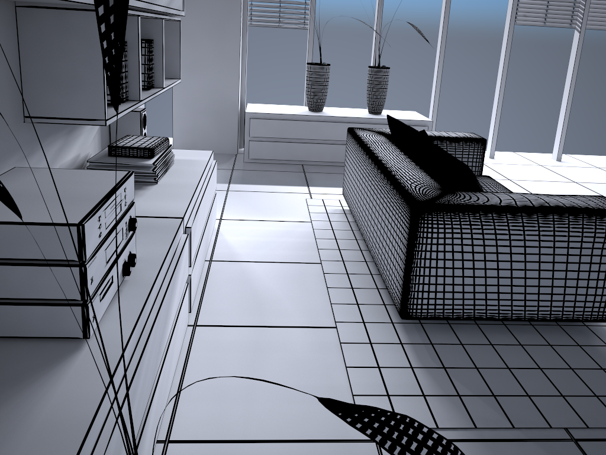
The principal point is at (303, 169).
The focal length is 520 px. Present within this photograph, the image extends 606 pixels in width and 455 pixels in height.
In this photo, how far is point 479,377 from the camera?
1.83 m

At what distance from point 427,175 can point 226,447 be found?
1.41 m

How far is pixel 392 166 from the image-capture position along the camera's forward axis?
2.49m

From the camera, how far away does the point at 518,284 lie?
6.71 ft

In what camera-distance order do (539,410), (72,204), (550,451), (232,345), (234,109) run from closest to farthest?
1. (72,204)
2. (550,451)
3. (539,410)
4. (232,345)
5. (234,109)

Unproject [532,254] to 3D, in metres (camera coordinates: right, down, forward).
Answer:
(0.89, 0.33, 2.02)

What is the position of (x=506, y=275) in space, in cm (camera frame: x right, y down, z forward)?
(79, 41, 203)

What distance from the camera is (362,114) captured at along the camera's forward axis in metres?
4.82

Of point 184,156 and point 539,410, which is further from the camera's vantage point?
point 184,156

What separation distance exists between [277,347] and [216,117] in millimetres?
3185

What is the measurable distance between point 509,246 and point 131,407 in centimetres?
148

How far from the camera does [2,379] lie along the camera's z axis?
1.02 m

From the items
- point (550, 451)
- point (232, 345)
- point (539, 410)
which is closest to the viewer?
point (550, 451)

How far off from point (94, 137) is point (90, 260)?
5.31 ft

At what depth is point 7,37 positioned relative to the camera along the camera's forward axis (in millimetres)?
1684

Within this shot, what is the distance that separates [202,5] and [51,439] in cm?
418

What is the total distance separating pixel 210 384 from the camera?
1721mm

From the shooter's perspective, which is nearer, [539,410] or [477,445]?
[477,445]

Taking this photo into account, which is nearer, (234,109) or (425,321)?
(425,321)

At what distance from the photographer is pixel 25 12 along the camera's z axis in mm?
1729

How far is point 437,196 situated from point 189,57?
325 cm

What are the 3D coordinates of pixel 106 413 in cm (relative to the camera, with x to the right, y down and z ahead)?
(-38, 47, 100)

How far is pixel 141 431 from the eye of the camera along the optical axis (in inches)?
48.6
